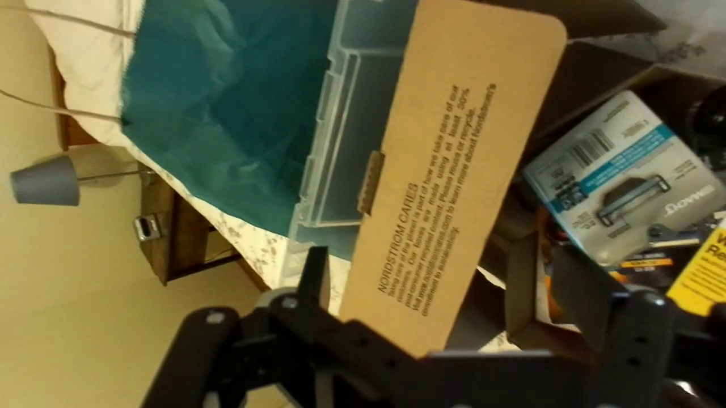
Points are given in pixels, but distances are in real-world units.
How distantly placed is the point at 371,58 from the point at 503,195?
0.472ft

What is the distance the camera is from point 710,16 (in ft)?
1.08

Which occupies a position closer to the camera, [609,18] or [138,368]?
[609,18]

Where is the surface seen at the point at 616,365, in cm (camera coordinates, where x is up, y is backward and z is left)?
(-3.1, -8.2, -4.9)

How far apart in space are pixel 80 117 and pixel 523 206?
1.63 metres

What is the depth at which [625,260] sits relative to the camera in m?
0.32

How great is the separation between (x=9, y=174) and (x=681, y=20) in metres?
1.96

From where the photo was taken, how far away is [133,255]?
220.5 centimetres

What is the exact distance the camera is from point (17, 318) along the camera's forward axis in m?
1.94

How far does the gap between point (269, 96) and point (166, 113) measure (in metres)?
0.08

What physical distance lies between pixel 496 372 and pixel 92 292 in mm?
2548

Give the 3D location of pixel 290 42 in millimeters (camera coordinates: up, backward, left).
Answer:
(128, -324, 59)

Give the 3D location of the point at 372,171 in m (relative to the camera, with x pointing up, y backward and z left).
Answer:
(0.027, -0.313, -0.006)

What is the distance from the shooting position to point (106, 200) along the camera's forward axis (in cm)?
194.6

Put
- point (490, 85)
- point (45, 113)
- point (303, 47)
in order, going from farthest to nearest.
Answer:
point (45, 113) → point (303, 47) → point (490, 85)

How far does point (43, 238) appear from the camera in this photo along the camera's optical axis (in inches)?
72.09

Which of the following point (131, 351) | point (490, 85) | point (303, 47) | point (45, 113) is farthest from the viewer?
point (131, 351)

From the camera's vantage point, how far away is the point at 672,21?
0.34m

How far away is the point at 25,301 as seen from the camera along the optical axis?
1.93 metres

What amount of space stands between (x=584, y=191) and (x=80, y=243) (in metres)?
2.24

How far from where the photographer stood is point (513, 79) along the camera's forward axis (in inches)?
9.73

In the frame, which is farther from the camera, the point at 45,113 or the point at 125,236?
the point at 125,236

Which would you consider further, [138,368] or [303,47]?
[138,368]
